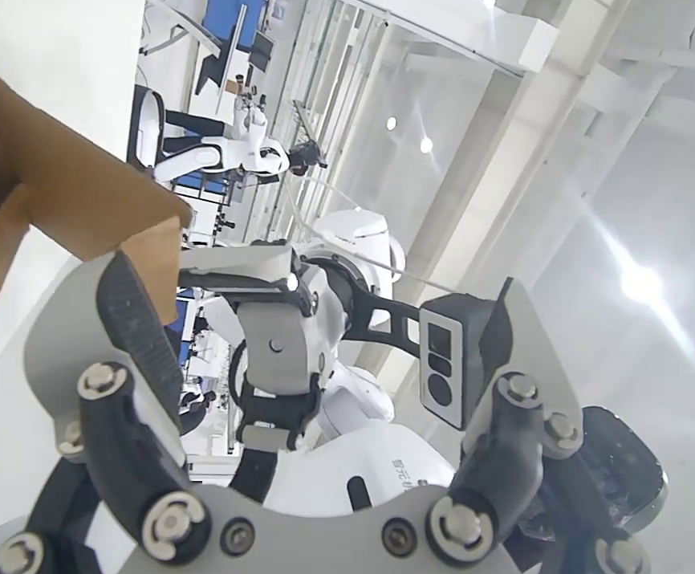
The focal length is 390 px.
[request] Camera-to-point at [70, 364] range? Use a full sentence.
[reply] The z-distance from the camera to the point at [70, 364] is 7.4 cm.
[request] What's the 3D distance the point at [70, 364] to the point at [513, 315]? Use a full sentence.
[reply] Measured point to point, the point at [70, 364] and the point at [513, 315] are 10.8 cm apart.
[request] What's the camera depth reading for the point at [2, 63]? Use a full sentence.
[reply] Seen from the camera, the point at [2, 63] lies at a depth of 22.7 cm.
[request] Is the point at [513, 315] out past 20 cm from the camera? True or false?
[reply] False.
[request] How far apart are the point at [54, 105] and the point at [596, 147] in real space, point to point? Use a full sentence.
[reply] The estimated distance from the point at [596, 147] to the point at [54, 105] is 517.5 cm.
